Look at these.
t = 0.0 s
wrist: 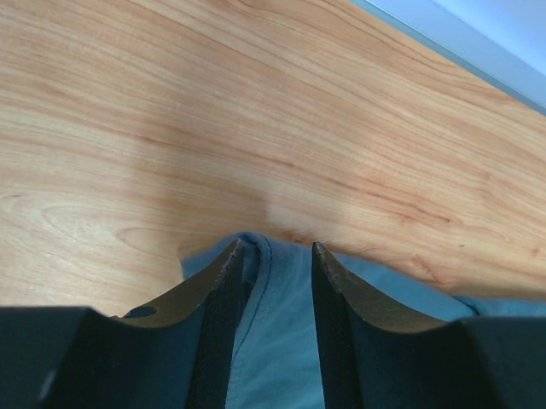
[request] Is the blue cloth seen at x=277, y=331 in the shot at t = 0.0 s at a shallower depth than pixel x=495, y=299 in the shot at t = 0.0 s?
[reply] Yes
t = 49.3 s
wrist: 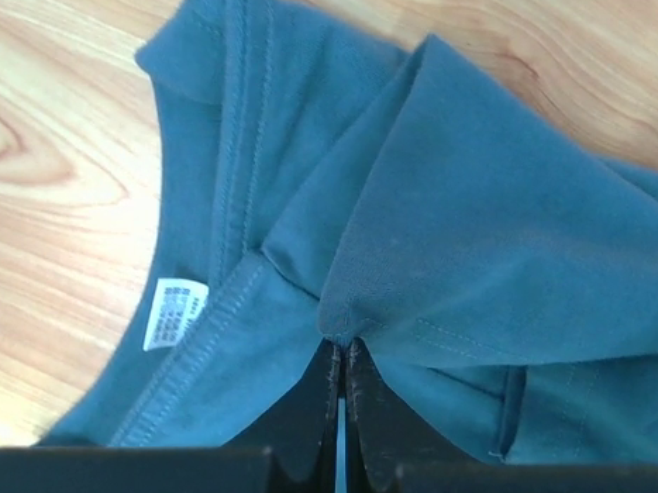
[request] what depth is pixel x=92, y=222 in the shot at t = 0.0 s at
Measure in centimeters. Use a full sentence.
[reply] The range from the camera to pixel x=92, y=222 in the shot at t = 0.0 s is 15.0 centimetres.
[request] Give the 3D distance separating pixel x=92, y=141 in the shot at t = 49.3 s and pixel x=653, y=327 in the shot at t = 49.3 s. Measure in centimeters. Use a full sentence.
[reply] The estimated distance from pixel x=653, y=327 in the shot at t = 49.3 s to pixel x=92, y=141 in the shot at t = 49.3 s is 17.8 centimetres.
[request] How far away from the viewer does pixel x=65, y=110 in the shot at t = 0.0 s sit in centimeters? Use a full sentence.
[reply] Looking through the camera, pixel x=65, y=110 in the shot at t = 0.0 s is about 13.9 centimetres away.
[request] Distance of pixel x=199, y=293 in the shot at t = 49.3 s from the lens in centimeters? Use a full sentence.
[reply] Looking through the camera, pixel x=199, y=293 in the shot at t = 49.3 s is about 18.0 centimetres away.
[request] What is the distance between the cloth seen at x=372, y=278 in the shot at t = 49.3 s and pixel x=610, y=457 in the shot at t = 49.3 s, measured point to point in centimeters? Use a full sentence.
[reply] The cloth seen at x=372, y=278 in the shot at t = 49.3 s and pixel x=610, y=457 in the shot at t = 49.3 s are 10.7 centimetres apart.
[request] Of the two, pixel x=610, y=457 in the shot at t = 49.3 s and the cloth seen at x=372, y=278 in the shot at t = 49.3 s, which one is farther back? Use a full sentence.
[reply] Depth comparison of pixel x=610, y=457 in the shot at t = 49.3 s and the cloth seen at x=372, y=278 in the shot at t = 49.3 s: the farther is pixel x=610, y=457 in the shot at t = 49.3 s.
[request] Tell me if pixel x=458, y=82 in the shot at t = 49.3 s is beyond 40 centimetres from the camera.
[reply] No
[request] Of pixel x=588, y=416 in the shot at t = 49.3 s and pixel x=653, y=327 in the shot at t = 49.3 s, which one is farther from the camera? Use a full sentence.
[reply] Of pixel x=653, y=327 in the shot at t = 49.3 s and pixel x=588, y=416 in the shot at t = 49.3 s, the more distant from the viewpoint is pixel x=588, y=416 in the shot at t = 49.3 s.
